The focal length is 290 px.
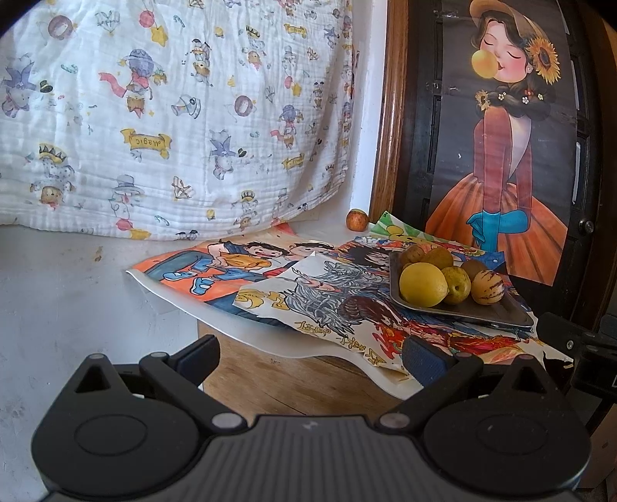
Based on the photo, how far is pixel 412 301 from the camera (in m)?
0.323

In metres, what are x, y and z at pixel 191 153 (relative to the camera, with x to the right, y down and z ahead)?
(-0.157, -0.150, 0.331)

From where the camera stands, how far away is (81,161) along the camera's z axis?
0.213 m

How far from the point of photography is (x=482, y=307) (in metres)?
0.347

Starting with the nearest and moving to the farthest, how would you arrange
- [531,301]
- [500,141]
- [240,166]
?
1. [240,166]
2. [500,141]
3. [531,301]

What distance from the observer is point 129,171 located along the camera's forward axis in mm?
267

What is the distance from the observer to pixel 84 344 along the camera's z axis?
27.0 cm

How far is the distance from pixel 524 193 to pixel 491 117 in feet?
1.004

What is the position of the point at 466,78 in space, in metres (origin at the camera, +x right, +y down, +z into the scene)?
(0.595, -0.723, 0.795)

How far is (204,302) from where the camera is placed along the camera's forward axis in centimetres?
27.0

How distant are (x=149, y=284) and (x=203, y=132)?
0.688 ft

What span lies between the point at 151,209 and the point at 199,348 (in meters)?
0.268

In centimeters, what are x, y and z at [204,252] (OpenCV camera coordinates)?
(-16.1, -2.4, 41.3)

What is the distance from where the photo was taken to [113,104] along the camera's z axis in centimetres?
21.9

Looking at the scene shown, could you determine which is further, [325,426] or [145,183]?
[145,183]

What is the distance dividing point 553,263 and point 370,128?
858 mm

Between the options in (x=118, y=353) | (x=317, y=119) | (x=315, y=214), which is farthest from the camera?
(x=315, y=214)

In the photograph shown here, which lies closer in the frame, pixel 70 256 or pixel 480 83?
pixel 70 256

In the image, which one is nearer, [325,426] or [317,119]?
[325,426]

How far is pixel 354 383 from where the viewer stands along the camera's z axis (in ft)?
1.052

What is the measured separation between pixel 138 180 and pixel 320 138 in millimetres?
463

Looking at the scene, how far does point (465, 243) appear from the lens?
964 millimetres

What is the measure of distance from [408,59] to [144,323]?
104.7 centimetres
